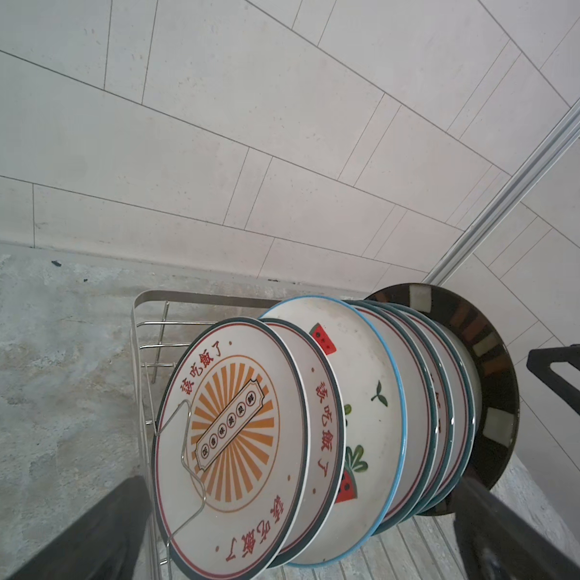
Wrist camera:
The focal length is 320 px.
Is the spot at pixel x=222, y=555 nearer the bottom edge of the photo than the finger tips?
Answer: Yes.
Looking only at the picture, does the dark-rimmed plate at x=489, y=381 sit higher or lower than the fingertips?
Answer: Higher.
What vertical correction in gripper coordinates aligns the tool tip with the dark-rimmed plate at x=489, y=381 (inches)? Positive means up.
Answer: -3.9
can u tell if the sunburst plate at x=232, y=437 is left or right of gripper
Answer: left
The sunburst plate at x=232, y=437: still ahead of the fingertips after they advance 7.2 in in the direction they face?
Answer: No.
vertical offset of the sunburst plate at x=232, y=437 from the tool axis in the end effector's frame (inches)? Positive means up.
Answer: -4.5
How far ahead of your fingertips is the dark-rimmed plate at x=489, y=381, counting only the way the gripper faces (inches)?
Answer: 6.8
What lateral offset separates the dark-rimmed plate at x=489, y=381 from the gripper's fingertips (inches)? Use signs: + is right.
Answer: 6.9
